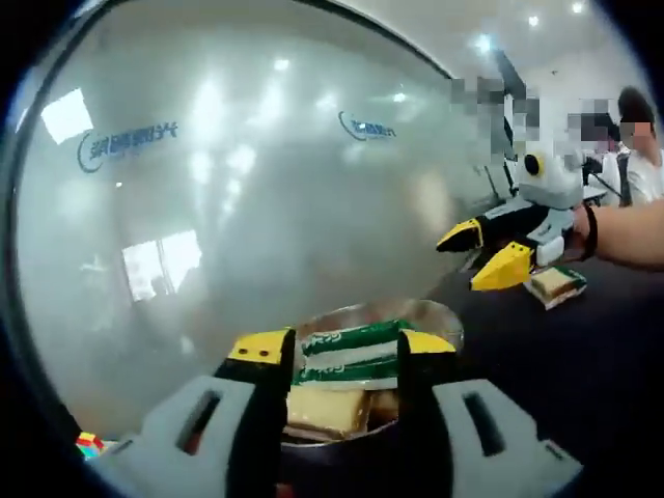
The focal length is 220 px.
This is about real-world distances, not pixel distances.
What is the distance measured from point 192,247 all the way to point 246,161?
18.5 centimetres

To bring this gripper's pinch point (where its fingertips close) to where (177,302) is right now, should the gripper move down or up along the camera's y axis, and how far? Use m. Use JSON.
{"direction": "down", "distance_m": 0.045}

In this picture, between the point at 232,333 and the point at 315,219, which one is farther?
the point at 315,219

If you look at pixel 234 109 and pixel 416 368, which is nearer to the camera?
pixel 416 368

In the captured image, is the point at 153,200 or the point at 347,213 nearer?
the point at 153,200

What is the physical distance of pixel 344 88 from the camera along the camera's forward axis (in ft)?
1.899

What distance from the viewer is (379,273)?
515mm

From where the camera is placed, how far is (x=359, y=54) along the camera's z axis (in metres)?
0.701

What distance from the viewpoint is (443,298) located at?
1.811ft

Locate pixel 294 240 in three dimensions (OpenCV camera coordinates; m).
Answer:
(-0.082, 0.000, 0.399)

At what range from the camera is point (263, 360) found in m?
0.077

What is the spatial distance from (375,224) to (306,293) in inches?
9.59

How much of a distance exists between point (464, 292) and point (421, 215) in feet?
0.919

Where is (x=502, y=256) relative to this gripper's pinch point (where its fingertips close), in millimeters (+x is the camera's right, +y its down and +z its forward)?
(132, -37, 13)

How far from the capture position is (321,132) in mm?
483

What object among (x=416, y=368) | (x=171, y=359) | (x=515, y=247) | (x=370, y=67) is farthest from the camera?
(x=370, y=67)

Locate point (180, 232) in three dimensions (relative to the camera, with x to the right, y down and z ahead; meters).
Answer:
(-0.250, -0.012, 0.280)

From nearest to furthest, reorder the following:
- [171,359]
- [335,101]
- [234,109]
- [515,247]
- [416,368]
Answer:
[416,368] → [515,247] → [171,359] → [234,109] → [335,101]

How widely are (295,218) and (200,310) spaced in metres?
0.238

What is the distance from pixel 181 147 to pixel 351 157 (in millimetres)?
394

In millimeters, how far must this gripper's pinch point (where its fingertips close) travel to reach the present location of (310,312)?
286

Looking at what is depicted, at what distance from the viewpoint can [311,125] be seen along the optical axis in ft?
1.543

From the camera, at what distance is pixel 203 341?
27.2cm

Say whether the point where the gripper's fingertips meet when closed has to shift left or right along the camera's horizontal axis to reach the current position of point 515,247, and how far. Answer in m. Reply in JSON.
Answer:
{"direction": "right", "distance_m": 0.148}

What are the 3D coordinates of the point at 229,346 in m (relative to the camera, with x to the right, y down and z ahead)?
(-0.177, 0.171, 0.294)

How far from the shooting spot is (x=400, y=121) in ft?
2.382

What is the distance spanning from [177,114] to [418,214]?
0.701m
